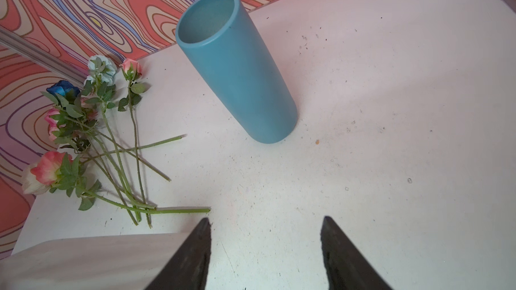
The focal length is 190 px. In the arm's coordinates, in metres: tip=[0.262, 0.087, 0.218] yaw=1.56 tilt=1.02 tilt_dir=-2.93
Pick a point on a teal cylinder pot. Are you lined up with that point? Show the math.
Teal cylinder pot: at (219, 40)
Going straight down, the gripper lands at: (316, 233)
Gap right in the image ~ -0.040 m
Gap up in the image ~ 0.137 m
Image right, in the arm's axes = (cos(yaw), sin(yaw)) = (cos(1.56), sin(1.56)) = (0.011, 1.000)
Image up, in the arm's axes = (-sin(yaw), cos(yaw)) = (-1.000, 0.011)
Move = gap right * image right + gap up * image up = -0.040 * (0.011, 1.000) + 0.137 * (-1.000, 0.011) = (-0.137, -0.038) m
Goal = tip + move = (0.262, 0.087) + (-0.137, -0.038) = (0.125, 0.049) m
Length of the move = sqrt((-0.137)**2 + (-0.038)**2) = 0.142 m
Lined up (within 0.02 m)? 0.142 >= 0.02, so no
